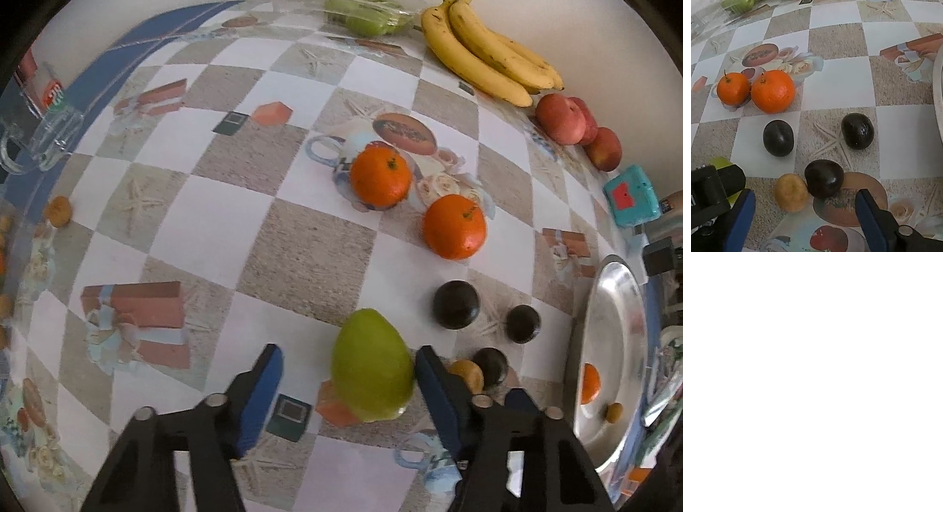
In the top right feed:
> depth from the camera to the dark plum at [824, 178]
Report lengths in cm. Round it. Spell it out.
thirteen centimetres
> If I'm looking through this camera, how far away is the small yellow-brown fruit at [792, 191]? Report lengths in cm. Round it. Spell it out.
thirteen centimetres
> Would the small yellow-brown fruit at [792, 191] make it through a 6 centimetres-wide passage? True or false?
true
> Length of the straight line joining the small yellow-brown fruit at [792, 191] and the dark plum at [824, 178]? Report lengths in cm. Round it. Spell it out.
two centimetres
